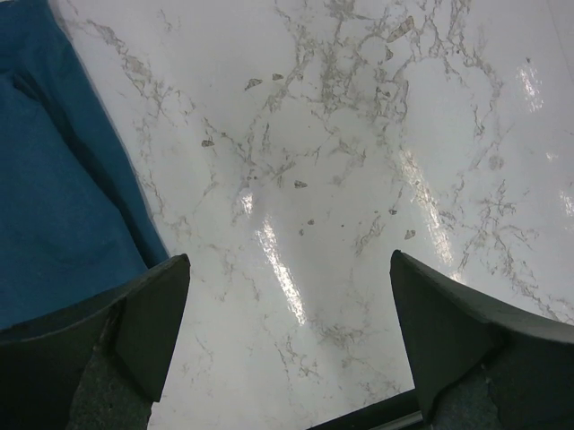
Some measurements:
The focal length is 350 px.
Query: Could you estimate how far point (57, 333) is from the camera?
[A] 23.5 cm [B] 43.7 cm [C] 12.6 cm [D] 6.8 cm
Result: D
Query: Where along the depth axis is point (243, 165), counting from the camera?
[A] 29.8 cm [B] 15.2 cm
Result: A
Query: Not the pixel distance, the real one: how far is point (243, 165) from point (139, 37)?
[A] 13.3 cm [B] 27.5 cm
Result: A
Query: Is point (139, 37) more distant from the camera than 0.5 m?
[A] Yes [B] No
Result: B
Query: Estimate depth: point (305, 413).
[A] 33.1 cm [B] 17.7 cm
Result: A
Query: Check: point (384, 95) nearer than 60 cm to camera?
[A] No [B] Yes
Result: B
